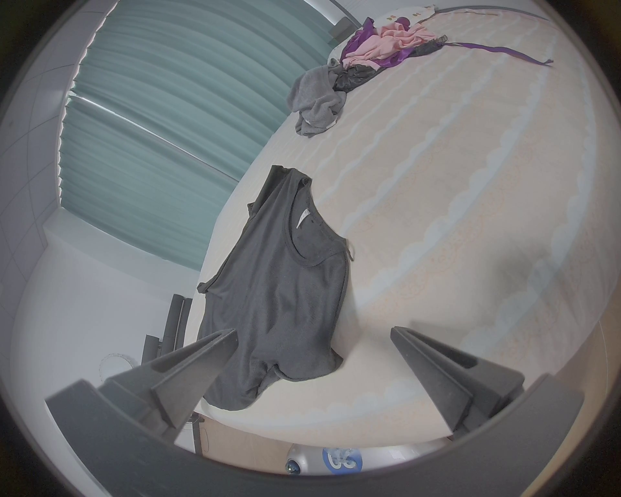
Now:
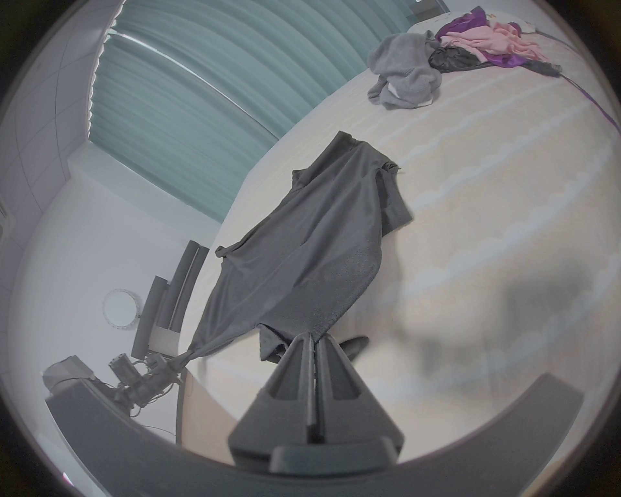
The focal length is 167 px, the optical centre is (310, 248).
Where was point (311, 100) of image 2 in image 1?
[260, 140]
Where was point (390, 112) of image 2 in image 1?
[310, 139]
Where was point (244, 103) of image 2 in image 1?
[201, 153]
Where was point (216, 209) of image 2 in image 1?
[193, 258]
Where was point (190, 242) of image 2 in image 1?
[174, 296]
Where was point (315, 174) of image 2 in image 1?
[262, 202]
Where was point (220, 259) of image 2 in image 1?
[203, 295]
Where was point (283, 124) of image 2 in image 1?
[240, 166]
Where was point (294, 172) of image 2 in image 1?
[248, 205]
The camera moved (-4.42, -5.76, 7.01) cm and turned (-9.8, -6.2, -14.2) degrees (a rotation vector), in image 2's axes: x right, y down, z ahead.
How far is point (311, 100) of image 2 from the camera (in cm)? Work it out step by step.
Match in image 1: (260, 140)
Lens distortion: too large to triangulate
Estimated depth: about 110.3 cm
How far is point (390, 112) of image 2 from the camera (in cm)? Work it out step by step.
Match in image 1: (310, 139)
Lens distortion: too large to triangulate
Estimated depth: about 25.6 cm
